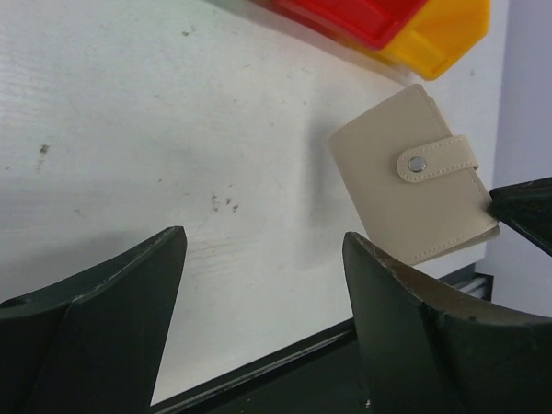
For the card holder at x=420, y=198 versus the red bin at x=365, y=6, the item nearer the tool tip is the card holder.
